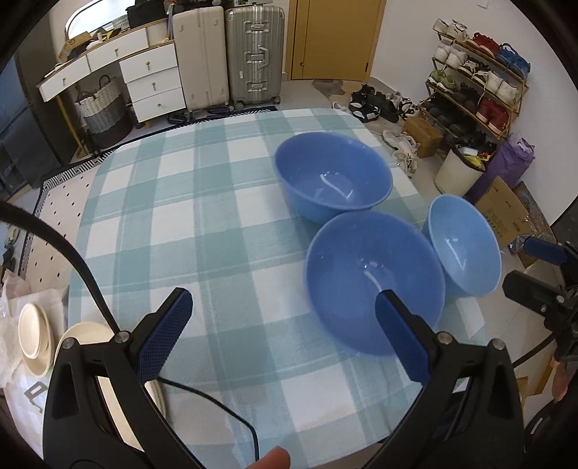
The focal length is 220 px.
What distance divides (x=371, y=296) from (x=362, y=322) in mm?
46

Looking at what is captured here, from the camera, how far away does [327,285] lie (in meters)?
0.307

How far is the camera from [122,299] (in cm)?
29.6

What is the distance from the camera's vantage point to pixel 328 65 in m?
1.999

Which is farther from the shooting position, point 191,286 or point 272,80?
point 272,80

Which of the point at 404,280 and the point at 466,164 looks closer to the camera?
the point at 404,280

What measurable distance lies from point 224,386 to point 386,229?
0.326m

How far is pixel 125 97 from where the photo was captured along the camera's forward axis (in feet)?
4.329

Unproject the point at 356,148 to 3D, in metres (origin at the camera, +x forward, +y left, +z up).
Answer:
(0.393, -0.141, 0.151)

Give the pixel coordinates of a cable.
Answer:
(218, 403)

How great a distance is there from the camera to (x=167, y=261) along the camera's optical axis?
34.5 cm

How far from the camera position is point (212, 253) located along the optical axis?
1.182 ft

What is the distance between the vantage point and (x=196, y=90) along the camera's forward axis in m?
1.338

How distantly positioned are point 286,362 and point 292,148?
13.86 inches

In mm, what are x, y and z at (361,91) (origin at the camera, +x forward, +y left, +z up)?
(1833, -793, 1369)

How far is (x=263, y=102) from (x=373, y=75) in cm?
173.6

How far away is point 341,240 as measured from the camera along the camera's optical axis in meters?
0.306
